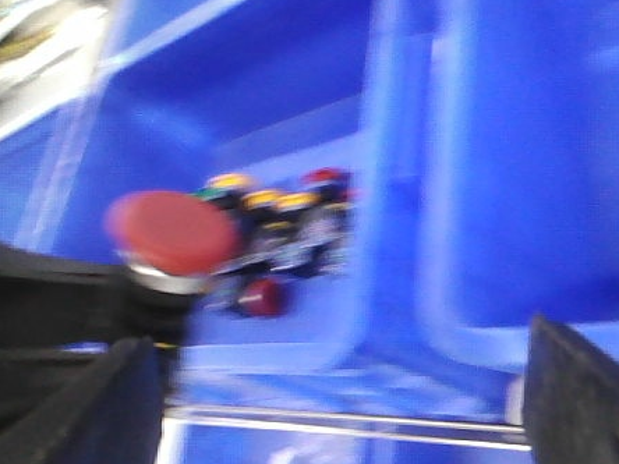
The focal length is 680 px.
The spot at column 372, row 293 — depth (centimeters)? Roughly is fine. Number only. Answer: 35
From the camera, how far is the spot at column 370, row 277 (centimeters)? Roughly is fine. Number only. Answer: 35
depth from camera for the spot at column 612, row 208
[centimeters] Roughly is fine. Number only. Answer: 45
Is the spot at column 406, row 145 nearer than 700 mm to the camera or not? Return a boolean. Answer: True
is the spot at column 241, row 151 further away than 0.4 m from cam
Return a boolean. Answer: True
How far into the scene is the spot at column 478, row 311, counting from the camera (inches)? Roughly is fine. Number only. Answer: 13
